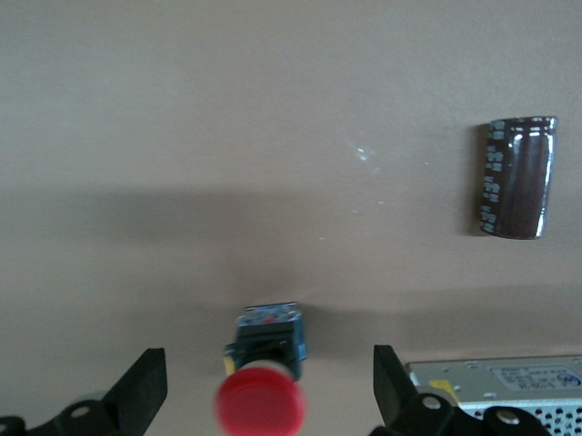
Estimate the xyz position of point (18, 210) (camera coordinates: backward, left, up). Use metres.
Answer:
(-0.207, 0.163, 0.007)

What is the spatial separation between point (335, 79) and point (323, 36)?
0.023m

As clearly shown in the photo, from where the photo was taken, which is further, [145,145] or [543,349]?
[543,349]

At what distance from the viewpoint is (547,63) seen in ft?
0.615

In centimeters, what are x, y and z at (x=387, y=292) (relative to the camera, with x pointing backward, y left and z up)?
(-21.3, -5.7, -4.3)

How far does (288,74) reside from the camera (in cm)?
19.0

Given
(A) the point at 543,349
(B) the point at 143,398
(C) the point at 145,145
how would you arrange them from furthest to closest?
(A) the point at 543,349
(C) the point at 145,145
(B) the point at 143,398

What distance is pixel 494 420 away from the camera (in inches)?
3.74

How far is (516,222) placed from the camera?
0.596 feet

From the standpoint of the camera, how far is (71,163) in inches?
7.92

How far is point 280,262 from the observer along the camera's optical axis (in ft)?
0.692

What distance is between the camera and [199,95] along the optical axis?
0.193 m

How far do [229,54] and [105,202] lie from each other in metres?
0.110

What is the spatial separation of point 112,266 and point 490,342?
0.782ft

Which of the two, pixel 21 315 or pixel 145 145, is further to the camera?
pixel 21 315

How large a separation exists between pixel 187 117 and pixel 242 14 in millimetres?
62

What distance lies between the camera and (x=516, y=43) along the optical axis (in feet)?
0.609

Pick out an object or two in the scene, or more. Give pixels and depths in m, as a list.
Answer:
- red-capped push-button (262, 381): 0.142 m
